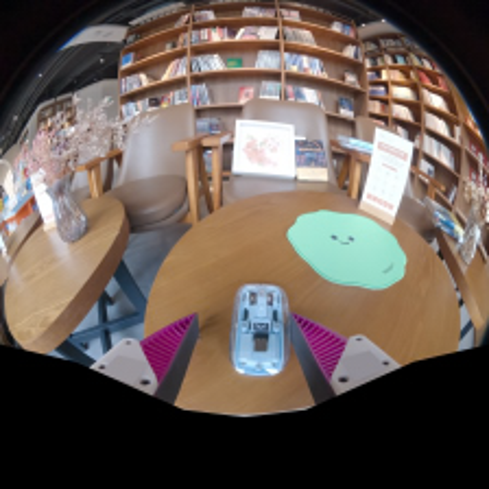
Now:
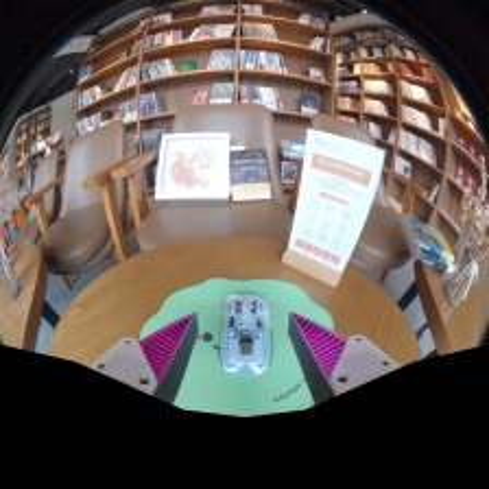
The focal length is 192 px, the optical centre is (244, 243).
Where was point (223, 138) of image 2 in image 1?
[289, 128]
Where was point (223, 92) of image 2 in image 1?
[271, 90]
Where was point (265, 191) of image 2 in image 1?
[323, 174]
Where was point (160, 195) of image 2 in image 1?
[236, 169]
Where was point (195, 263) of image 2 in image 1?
[305, 202]
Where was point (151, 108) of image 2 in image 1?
[201, 98]
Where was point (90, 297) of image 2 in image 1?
[220, 219]
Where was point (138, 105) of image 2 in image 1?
[189, 95]
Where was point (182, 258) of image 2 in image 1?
[294, 199]
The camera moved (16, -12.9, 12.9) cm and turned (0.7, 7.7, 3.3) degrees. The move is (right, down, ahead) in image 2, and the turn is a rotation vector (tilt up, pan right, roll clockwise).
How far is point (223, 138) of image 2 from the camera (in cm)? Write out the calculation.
Same point in image 1: (289, 128)
Lens distortion: too large to triangulate
Depth by eye ≈ 69.5 cm
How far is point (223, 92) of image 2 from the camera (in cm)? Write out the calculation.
Same point in image 1: (271, 90)
Lens distortion: too large to triangulate
Depth by eye ≈ 120.1 cm
